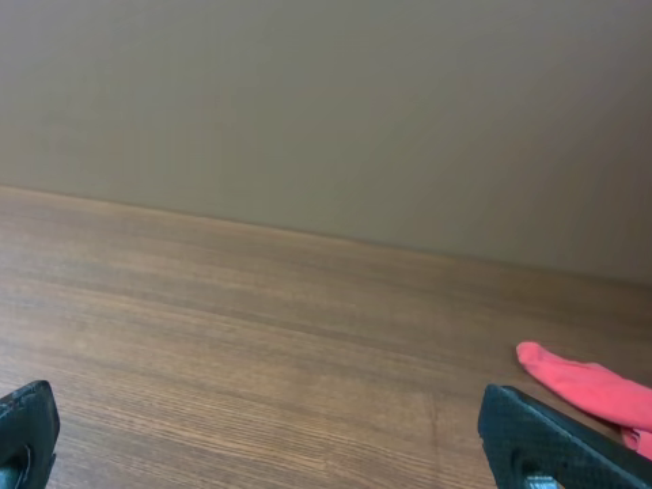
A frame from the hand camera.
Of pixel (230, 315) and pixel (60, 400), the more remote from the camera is pixel (230, 315).
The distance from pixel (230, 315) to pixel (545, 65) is 44 cm.
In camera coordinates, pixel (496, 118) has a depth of 55 cm.
